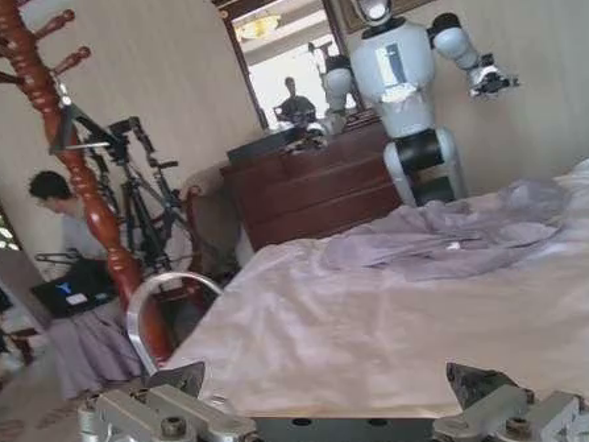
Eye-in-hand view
point (556, 106) camera distance (feet) = 10.7
spatial distance point (426, 197) to point (77, 275) (feet) = 6.2
point (426, 197) z-depth (feet) = 7.4
